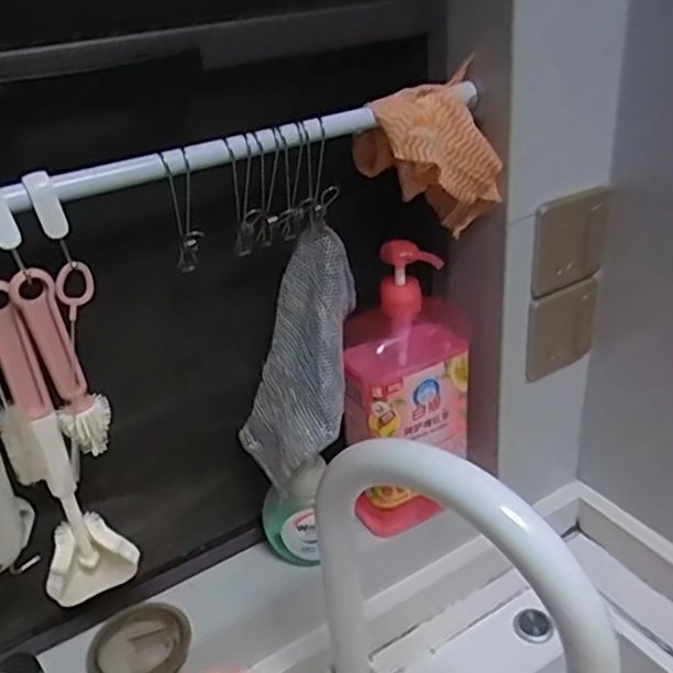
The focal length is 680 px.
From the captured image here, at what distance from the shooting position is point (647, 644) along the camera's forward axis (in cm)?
66.4

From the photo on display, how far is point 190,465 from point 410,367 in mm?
219

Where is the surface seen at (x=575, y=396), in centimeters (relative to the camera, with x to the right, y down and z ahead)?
(28.8, 7.2, 81.5)

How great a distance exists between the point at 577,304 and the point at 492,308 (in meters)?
0.09

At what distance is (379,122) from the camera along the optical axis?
51.1 centimetres

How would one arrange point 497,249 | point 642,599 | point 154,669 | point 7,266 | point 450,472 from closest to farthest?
point 450,472, point 7,266, point 154,669, point 497,249, point 642,599

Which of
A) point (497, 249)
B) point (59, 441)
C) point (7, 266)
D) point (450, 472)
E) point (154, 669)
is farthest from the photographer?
point (497, 249)

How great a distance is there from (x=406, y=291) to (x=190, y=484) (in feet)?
0.86

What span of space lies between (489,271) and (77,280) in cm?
36.1

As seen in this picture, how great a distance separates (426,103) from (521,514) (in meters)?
0.32

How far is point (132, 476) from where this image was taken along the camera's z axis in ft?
1.97

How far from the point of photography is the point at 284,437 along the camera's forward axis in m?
0.58

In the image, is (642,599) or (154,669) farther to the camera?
(642,599)

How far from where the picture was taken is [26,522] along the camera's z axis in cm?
48.8

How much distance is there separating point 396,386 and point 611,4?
14.00 inches

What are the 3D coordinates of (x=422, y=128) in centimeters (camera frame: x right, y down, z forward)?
(6.5, -15.7, 51.0)

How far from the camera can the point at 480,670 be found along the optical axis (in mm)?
640

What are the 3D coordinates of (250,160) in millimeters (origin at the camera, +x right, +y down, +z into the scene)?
(-60, -122, 468)

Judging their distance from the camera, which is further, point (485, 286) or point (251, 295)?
point (485, 286)

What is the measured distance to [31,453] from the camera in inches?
17.22

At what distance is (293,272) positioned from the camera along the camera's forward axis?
1.809 ft

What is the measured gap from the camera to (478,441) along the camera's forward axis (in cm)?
71.0
